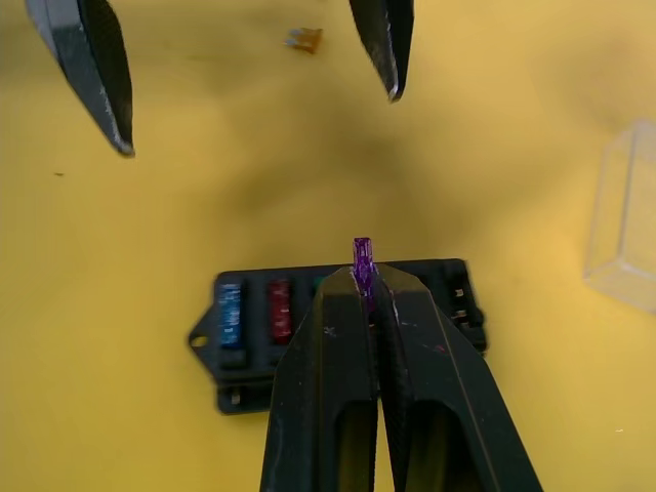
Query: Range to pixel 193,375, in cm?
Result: 14 cm
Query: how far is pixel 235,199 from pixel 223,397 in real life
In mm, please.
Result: 81 mm
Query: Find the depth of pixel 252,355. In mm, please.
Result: 129 mm
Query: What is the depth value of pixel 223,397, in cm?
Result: 13 cm
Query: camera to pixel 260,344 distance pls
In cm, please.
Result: 13 cm
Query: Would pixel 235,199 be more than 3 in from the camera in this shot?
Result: Yes
